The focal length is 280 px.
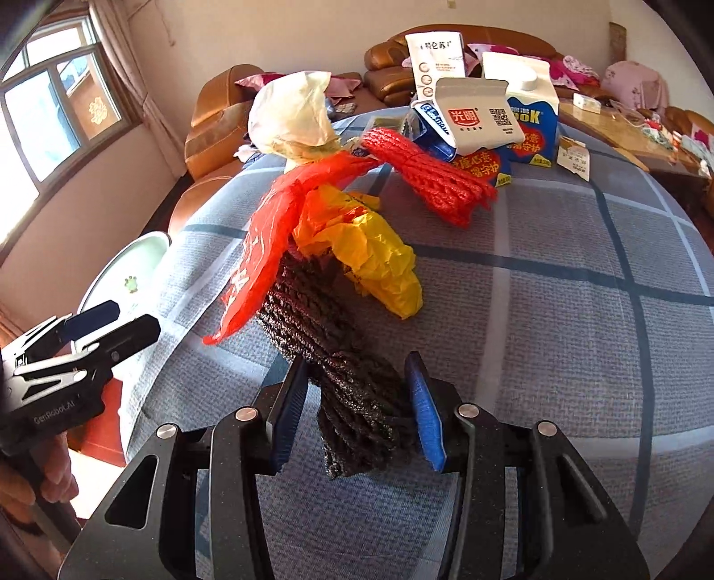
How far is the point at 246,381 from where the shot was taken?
5.50 inches

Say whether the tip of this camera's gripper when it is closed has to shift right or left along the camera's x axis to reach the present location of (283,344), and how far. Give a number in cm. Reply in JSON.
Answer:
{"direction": "left", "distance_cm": 3.3}

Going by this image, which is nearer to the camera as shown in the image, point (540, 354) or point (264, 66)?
point (540, 354)

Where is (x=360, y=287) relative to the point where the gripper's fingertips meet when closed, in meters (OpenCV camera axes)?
(0.003, -0.039, 0.021)

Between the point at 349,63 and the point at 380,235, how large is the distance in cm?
264.2

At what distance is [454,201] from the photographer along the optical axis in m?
0.146

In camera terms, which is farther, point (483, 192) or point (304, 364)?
point (483, 192)

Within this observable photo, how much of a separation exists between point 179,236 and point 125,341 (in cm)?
17.9

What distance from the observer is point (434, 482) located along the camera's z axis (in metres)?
0.092

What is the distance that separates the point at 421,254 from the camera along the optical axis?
169 mm

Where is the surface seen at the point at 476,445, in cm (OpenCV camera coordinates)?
(3.3, 4.1, 6.1)

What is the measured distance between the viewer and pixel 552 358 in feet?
0.355

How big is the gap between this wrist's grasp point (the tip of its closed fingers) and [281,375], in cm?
4.1

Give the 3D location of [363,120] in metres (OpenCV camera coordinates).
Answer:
(0.015, -0.241, 0.331)

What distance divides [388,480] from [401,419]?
3.0cm

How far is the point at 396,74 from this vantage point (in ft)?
4.570

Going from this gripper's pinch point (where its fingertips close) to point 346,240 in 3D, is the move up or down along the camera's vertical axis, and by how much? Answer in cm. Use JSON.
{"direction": "up", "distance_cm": 6.1}

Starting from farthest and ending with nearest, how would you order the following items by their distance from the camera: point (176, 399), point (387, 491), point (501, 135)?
point (501, 135) > point (176, 399) > point (387, 491)

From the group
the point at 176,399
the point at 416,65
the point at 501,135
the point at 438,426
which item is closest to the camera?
the point at 438,426

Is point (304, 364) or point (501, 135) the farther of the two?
point (501, 135)

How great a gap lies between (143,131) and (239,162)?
1743 millimetres

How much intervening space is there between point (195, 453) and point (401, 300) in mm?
104

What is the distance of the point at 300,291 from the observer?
0.127 metres

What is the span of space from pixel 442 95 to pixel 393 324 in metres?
0.155

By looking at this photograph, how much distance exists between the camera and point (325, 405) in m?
0.105

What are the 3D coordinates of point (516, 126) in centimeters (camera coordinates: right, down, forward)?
(12.4, -12.7, 15.4)

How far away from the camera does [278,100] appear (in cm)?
12.0
